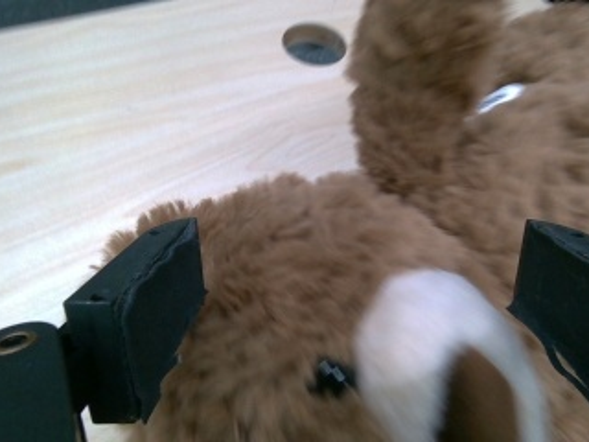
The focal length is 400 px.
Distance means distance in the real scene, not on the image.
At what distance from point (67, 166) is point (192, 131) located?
0.07m

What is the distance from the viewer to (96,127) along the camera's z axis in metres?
0.25

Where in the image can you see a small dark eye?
(330, 376)

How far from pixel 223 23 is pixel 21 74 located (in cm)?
14.0

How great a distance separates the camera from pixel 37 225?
0.713ft

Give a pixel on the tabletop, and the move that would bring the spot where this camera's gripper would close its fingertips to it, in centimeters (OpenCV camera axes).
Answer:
(315,45), offset (-0.1, -14.7, 20.4)

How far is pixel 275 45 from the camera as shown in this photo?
303mm

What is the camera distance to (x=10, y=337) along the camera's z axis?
0.218 feet

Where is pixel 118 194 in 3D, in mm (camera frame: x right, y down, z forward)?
(-97, -15, 230)

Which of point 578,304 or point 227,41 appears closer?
point 578,304

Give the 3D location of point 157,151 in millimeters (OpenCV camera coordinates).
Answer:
(-82, -41, 246)

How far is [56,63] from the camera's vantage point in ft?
0.90

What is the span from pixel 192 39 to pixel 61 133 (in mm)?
114

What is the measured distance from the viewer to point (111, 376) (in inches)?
2.65

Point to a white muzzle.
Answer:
[435,339]

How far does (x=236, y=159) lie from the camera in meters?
0.25

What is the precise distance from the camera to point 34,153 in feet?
0.78

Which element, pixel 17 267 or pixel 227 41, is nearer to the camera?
pixel 17 267

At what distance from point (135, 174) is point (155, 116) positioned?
0.146 ft
